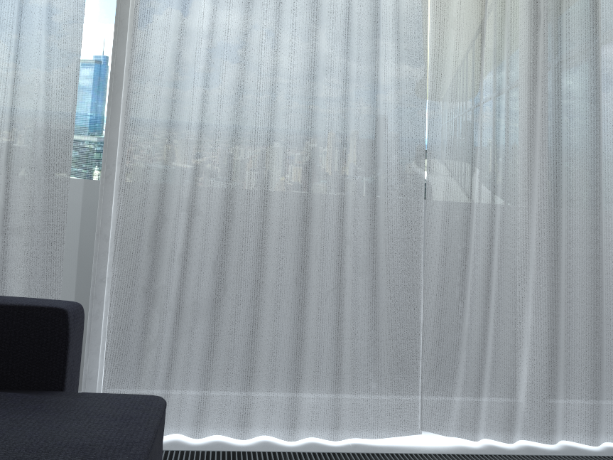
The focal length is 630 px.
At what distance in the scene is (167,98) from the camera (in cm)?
221

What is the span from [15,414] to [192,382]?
97 centimetres

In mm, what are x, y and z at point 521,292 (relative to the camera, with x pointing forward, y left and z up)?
(2360, -792, -228)

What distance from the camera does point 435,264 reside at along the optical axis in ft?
7.76

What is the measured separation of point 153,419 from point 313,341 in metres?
0.98

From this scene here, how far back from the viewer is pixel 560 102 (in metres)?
2.41

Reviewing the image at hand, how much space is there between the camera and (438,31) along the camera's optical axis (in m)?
2.36

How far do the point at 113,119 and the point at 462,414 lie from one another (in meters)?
1.69

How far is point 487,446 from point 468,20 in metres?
1.59

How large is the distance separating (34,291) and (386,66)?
152 cm

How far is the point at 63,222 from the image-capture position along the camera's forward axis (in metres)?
2.23

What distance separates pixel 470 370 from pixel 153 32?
1.70m

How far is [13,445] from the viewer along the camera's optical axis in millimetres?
1134

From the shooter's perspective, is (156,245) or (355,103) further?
(355,103)

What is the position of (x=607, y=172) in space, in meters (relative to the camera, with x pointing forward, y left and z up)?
(2.48, -1.19, 0.23)

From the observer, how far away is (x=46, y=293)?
2.22m

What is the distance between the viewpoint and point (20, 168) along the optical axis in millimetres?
2198

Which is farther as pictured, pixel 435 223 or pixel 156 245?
pixel 435 223

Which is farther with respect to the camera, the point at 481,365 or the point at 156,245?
the point at 481,365

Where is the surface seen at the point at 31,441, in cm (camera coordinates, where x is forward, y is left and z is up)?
(116, 49, -38)

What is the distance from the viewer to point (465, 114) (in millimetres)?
2360
